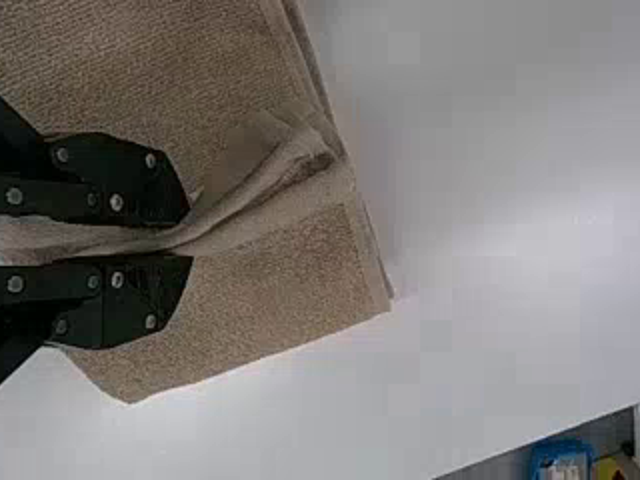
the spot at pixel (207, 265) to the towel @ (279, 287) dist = 4.2 cm
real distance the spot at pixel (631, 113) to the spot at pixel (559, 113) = 5.0 cm
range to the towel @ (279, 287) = 25.1 cm
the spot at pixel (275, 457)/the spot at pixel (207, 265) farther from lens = The spot at pixel (275, 457)
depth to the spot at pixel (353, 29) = 22.8 cm
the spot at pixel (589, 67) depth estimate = 24.8 cm
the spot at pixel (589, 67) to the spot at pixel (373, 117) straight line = 13.3 cm
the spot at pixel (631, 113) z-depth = 26.3 cm
